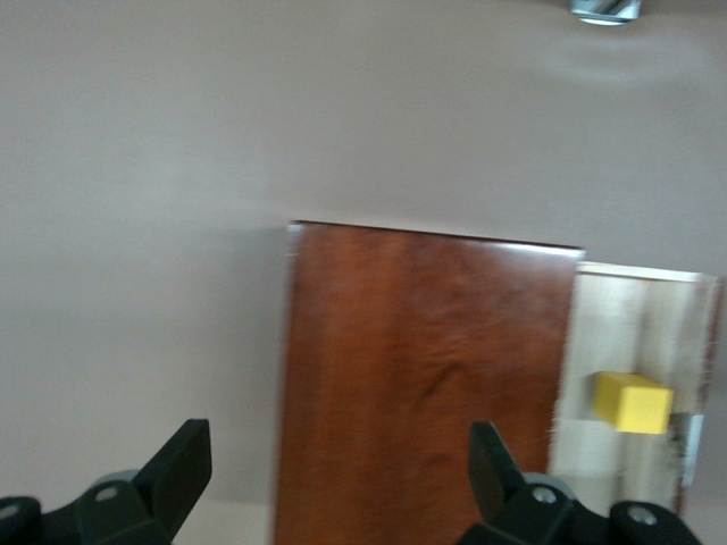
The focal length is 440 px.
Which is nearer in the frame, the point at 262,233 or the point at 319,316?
the point at 319,316

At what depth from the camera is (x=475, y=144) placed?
1.932 feet

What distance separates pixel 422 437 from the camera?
403 mm

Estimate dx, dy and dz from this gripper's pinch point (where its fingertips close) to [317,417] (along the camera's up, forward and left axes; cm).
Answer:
(-6.6, 23.7, 3.5)

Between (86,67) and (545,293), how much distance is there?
0.64 m

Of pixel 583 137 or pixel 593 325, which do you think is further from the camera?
pixel 583 137

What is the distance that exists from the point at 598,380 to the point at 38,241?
74.3 cm

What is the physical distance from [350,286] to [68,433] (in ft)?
1.69

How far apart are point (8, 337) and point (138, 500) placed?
2.219 ft

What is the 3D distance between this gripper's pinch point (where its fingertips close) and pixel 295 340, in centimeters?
23.8

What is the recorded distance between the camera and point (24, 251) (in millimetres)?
599

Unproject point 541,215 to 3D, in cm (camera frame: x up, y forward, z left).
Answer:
(8.5, 59.7, -23.7)

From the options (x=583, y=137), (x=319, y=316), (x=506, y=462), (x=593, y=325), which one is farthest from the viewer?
(x=583, y=137)

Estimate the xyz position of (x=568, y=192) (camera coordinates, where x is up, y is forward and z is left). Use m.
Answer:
(0.115, 0.595, -0.273)

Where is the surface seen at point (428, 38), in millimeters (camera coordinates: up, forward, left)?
(316, 578, -81)

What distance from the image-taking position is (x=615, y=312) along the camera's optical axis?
1.644 feet

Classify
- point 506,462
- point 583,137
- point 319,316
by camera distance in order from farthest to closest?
point 583,137 → point 319,316 → point 506,462

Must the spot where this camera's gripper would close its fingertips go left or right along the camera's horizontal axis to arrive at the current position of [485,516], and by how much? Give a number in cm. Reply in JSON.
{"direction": "right", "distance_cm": 4.4}

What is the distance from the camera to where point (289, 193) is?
1.947ft

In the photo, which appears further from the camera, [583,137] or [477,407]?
[583,137]

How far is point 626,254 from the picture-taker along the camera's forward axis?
1.978 ft

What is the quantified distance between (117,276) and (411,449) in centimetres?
46.1

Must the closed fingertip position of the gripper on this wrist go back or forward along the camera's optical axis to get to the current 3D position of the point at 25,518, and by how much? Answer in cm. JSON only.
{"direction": "back", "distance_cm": 6.9}

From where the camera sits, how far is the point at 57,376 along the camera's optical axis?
614 mm

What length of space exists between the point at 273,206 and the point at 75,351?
1.134ft

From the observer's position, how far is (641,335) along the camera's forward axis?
500mm

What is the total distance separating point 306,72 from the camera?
0.58 m
